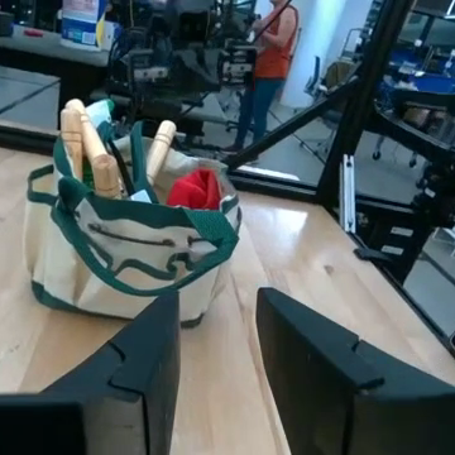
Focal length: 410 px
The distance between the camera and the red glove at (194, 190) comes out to thirty-four centimetres.
